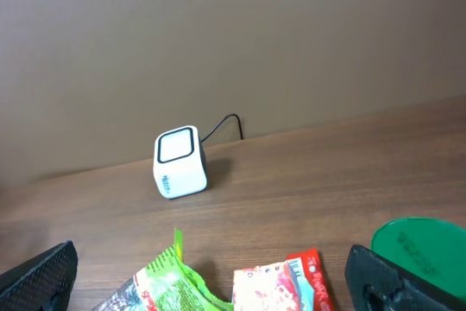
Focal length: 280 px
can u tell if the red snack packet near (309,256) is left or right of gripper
right

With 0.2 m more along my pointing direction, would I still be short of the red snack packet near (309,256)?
no

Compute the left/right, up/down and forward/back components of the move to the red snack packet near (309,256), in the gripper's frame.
right: 0.104 m; down: 0.151 m; forward: 0.156 m

